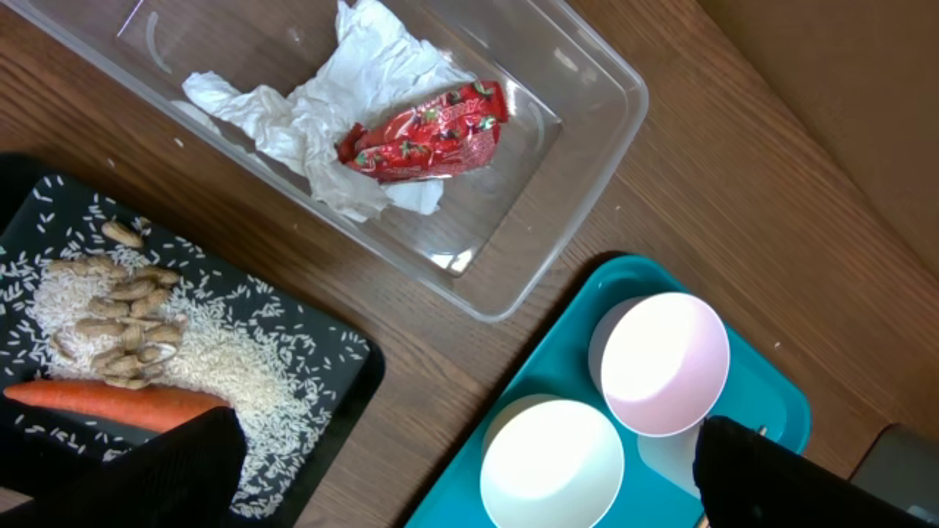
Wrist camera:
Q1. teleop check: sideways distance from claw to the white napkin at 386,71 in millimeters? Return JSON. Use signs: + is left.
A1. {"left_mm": 59}

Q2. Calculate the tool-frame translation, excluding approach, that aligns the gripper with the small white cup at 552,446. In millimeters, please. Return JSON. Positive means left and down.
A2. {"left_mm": -69, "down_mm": 247}

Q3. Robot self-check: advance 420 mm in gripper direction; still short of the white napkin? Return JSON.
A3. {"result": false}

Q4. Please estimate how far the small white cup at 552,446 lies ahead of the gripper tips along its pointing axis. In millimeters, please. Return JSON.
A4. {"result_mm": 227}

